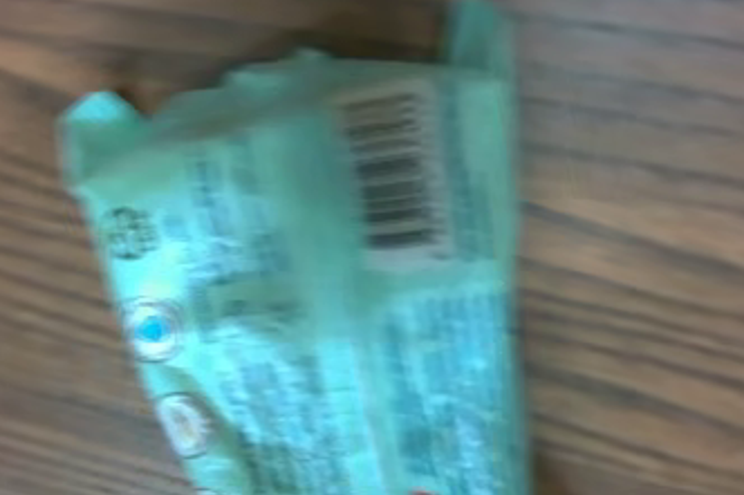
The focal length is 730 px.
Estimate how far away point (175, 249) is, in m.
0.122
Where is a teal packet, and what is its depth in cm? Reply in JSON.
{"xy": [301, 202], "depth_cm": 11.6}
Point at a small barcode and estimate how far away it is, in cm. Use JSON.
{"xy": [386, 122], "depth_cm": 11.1}
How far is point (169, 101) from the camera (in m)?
0.137
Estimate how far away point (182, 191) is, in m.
0.118
